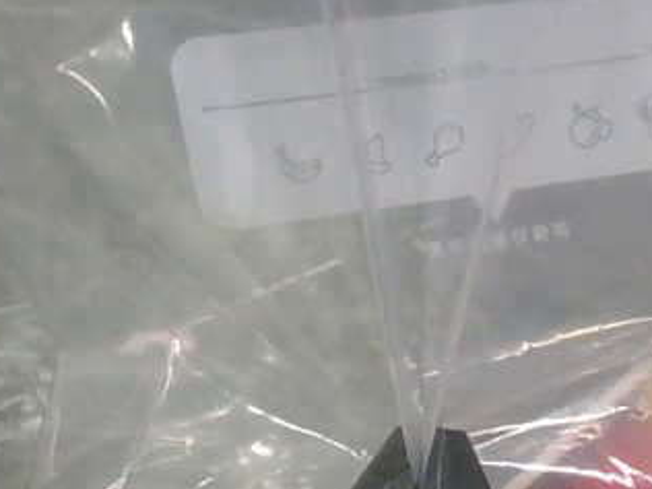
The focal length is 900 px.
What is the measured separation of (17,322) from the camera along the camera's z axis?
405 millimetres

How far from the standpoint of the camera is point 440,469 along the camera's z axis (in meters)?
0.116

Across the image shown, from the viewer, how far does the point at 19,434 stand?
15.03 inches

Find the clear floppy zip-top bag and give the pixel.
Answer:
(91, 320)

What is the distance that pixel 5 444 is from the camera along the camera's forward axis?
37.9 cm

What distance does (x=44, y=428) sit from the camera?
383 mm
